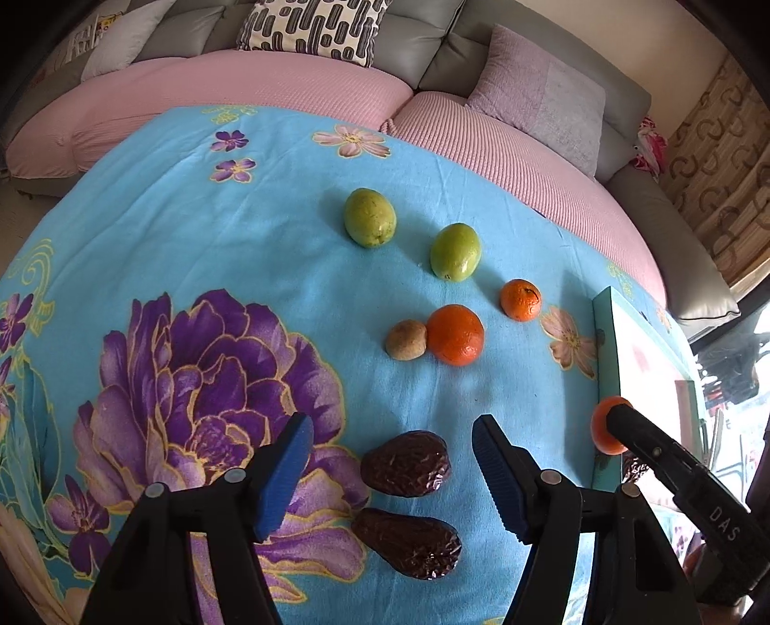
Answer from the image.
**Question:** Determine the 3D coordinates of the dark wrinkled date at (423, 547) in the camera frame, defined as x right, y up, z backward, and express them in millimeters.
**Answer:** (15, -95, -110)

